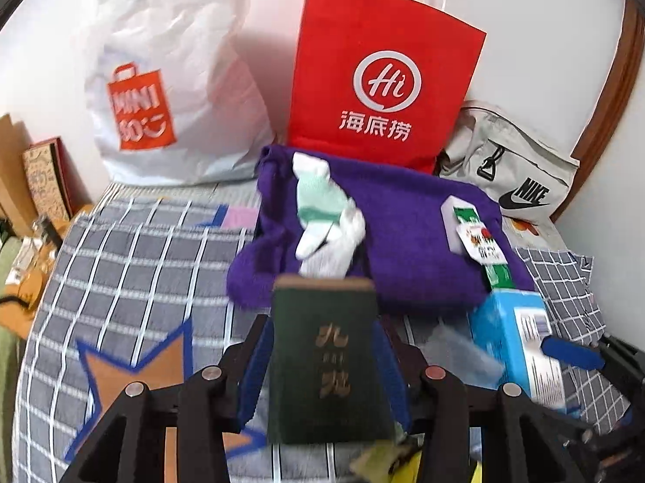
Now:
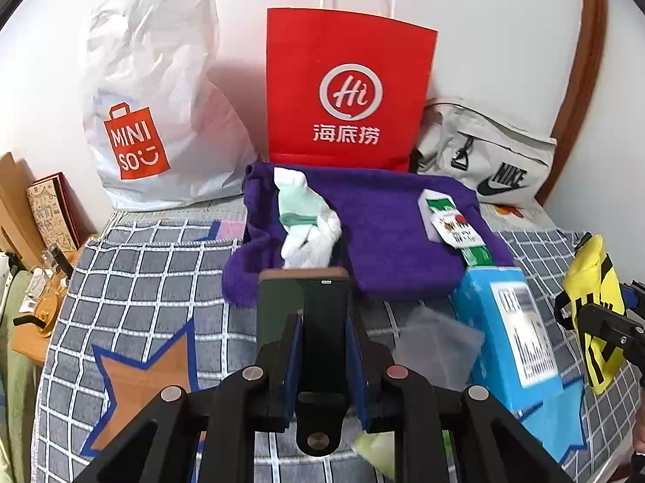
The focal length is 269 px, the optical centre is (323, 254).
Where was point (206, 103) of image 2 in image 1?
[227, 72]
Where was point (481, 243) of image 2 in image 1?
[504, 262]
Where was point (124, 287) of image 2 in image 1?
[114, 275]
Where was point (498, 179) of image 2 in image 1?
[521, 194]
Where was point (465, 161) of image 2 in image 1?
[492, 170]
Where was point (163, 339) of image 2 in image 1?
[156, 340]
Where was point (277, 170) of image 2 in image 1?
[298, 156]
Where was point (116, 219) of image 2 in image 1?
[111, 193]
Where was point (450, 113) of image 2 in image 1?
[483, 120]
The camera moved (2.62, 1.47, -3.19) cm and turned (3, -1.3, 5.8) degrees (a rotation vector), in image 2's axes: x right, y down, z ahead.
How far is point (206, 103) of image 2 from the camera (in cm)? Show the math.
In image 1: (227, 72)
Lens distortion: too large to triangulate
Depth ~ 25.4 cm
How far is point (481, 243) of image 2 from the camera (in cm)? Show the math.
In image 1: (504, 262)
Lens distortion: too large to triangulate
Depth ~ 30.4 cm
